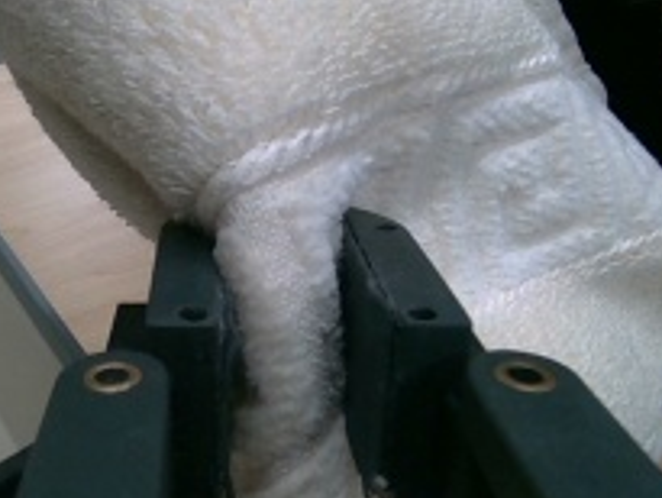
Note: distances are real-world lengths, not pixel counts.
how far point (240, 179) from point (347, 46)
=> 2.7 cm
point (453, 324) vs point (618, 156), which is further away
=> point (618, 156)
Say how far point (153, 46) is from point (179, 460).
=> 5.0 cm
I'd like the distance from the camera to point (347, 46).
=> 10.2 cm
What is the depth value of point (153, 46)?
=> 8.5 cm
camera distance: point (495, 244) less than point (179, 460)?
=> no
